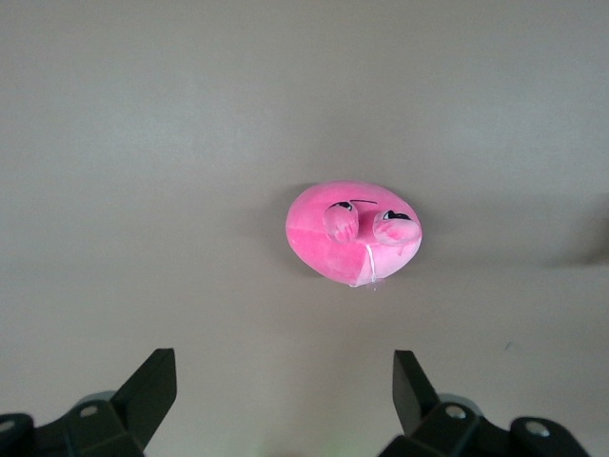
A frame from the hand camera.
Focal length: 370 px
For alignment with the pink toy near <352, 230>, how should the TCP move across and up or down in its own frame in cm?
6.0 cm right, 4.2 cm up
How far does the TCP still need to travel forward to reach the level of the pink toy near <352, 230> in cm?
25.3 cm
